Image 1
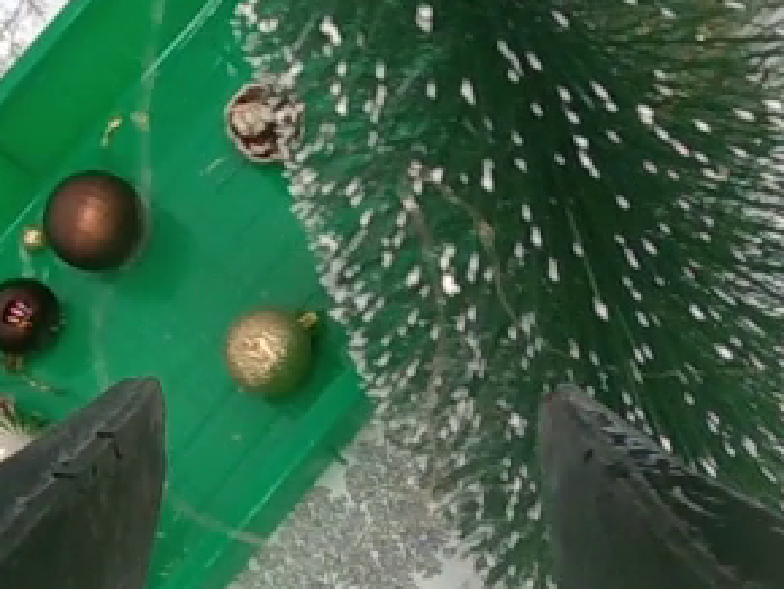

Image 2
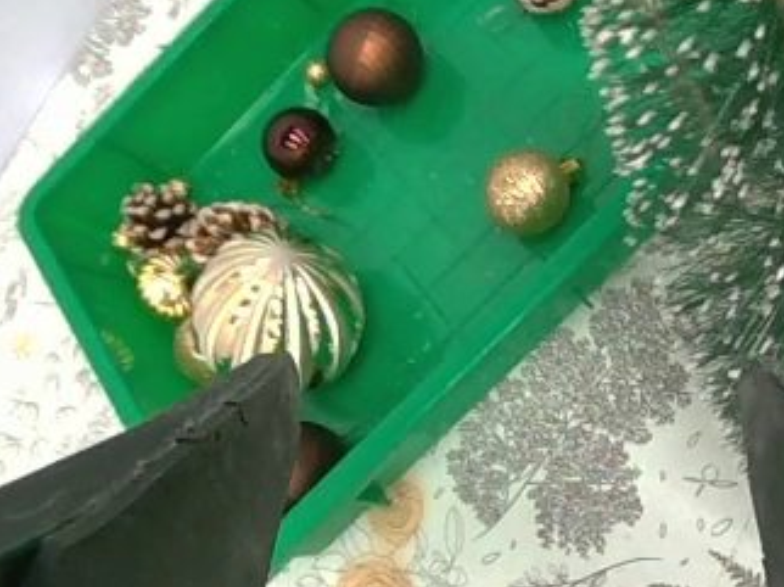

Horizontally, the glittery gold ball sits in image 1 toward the left.
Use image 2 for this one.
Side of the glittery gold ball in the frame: right.
